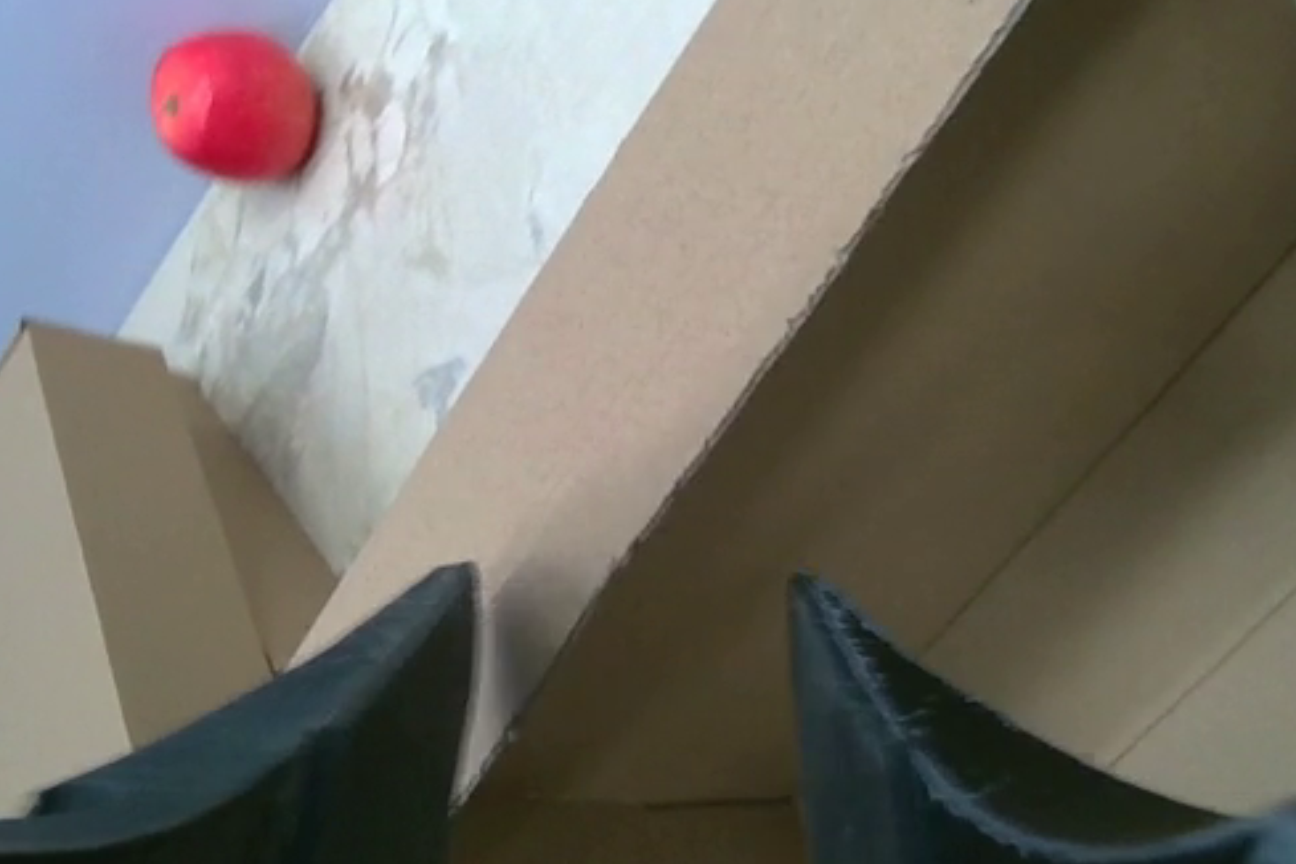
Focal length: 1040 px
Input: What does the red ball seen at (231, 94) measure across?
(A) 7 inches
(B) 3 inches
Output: (B)
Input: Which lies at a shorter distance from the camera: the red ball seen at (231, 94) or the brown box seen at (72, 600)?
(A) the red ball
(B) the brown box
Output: (B)
